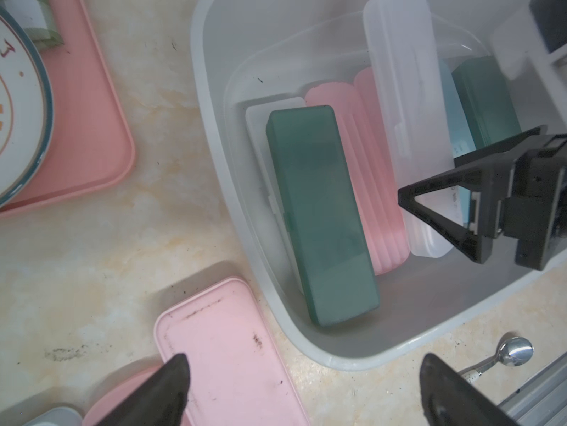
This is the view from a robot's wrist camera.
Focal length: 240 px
Q1. Give the 3D distance separating pixel <338, 186> and pixel <398, 63>. Give it in centimetres. Return JSON.
A1. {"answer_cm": 10.7}

Q2. Out of pixel <338, 186> and pixel <191, 122>, which is closer in? Return JSON.
A2. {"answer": "pixel <338, 186>"}

Q3. ok so pixel <146, 252> and pixel <398, 63>, which one is further away from the camera in this shot
Return JSON.
A3. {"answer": "pixel <146, 252>"}

Q4. Find the distance between pixel <61, 247> and the camera. Give it in centimetres. Return JSON.
A4. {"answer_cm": 22.7}

Q5. What's the distance from my viewpoint to pixel <120, 370> in centimetres? Return JSON.
A5. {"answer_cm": 22.0}

Q6. how far is pixel <61, 247> from pixel <359, 223> in real life
Give it in centimetres. Return JSON.
A6. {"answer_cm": 27.8}

Q7. Any idea how far pixel <120, 370> is from pixel <146, 252> in centimetres? Return JSON.
A7. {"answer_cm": 10.1}

